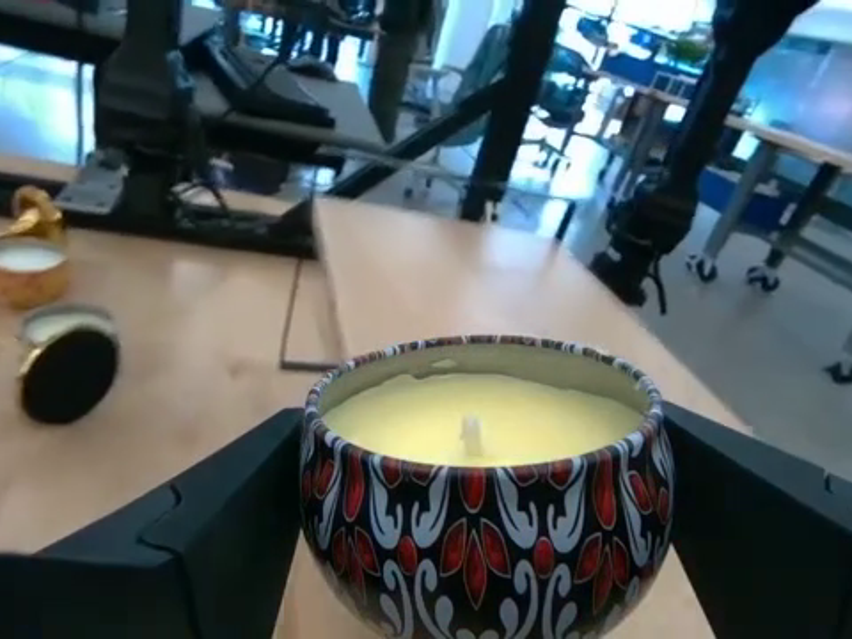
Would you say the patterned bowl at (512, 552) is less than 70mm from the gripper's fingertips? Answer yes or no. Yes
